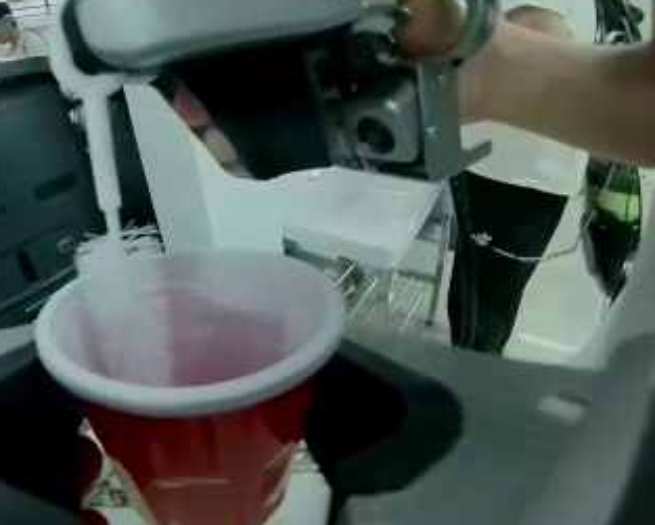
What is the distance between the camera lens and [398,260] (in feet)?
2.380

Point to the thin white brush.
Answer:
(103, 176)

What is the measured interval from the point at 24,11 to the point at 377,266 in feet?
18.336

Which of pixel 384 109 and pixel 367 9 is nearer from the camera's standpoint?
pixel 367 9

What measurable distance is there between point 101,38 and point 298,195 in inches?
36.72

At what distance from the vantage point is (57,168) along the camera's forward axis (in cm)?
53.3

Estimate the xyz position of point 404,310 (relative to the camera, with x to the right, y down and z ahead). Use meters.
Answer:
(0.330, 0.207, 1.472)

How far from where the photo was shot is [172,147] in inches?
20.72

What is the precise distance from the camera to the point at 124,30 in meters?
0.046

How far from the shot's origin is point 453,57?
0.109 m

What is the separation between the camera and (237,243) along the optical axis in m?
0.674

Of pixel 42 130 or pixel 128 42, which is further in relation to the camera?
pixel 42 130

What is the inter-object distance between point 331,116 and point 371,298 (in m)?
1.217

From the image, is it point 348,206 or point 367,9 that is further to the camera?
point 348,206

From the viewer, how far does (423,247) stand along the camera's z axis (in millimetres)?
1696

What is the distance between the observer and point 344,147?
0.480 ft

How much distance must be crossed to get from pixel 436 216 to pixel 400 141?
137.3 cm

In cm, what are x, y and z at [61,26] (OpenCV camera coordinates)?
(-5.9, -5.5, 4.1)
